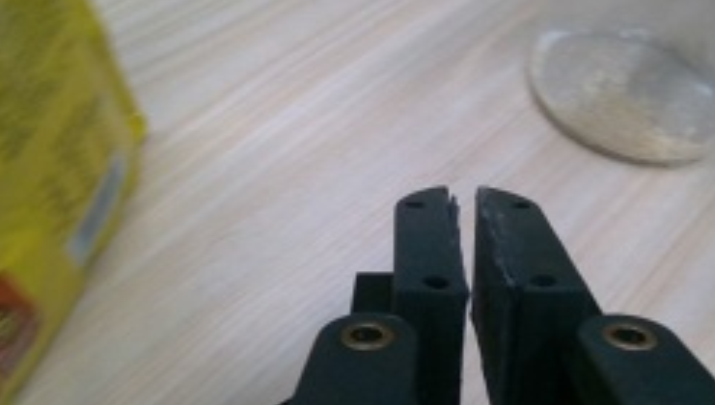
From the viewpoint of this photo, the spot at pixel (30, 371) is 16 centimetres away.
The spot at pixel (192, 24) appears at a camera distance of 25 centimetres.
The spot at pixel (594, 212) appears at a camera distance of 20 centimetres.
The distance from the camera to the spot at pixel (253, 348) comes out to 17 centimetres.
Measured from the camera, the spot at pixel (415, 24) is 25 centimetres away.
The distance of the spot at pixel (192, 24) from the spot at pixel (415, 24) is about 9 centimetres.
